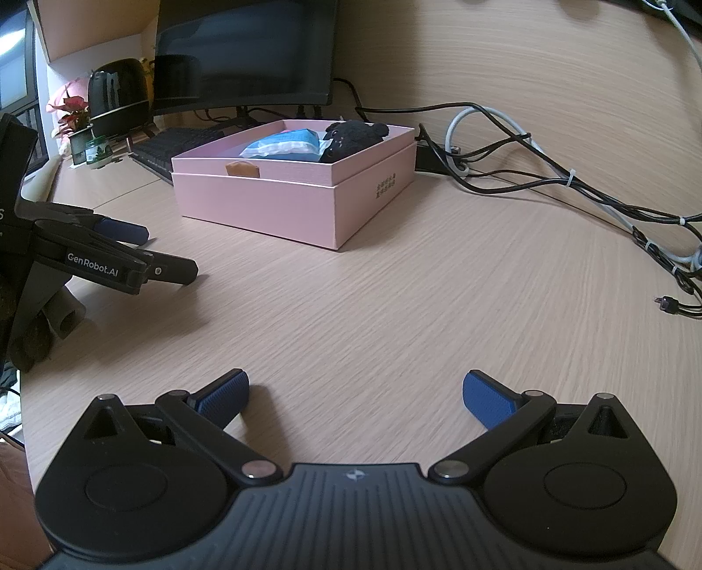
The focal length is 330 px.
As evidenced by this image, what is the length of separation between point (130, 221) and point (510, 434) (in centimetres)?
42.1

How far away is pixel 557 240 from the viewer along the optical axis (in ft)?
0.923

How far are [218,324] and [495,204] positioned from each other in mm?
311

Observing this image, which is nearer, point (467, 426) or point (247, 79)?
point (467, 426)

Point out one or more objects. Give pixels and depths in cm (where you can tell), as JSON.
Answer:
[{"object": "dark monitor", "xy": [246, 53], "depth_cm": 42.3}, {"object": "small red-leaved plant", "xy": [73, 114]}, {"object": "pale wood-grain tabletop", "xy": [395, 285], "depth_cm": 22.1}]

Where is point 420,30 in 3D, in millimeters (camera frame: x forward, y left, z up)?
(360, -94, 401)

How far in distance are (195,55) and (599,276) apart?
81.1 cm

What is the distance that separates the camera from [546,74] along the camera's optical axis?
28.8cm

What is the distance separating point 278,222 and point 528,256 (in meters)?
0.214

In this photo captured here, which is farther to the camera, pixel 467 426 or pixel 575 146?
pixel 575 146

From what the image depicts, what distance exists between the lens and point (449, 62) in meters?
0.365

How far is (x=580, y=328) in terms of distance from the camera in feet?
0.612

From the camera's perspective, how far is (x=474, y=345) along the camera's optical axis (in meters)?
0.178

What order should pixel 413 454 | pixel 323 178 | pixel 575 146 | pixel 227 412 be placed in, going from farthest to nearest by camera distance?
pixel 575 146 > pixel 323 178 > pixel 413 454 > pixel 227 412

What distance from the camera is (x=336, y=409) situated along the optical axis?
0.148 meters

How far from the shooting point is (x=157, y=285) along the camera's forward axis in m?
0.221

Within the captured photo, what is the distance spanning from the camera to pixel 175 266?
7.96 inches

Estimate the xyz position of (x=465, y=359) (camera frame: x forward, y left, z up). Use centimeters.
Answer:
(17.1, -5.9, -3.3)
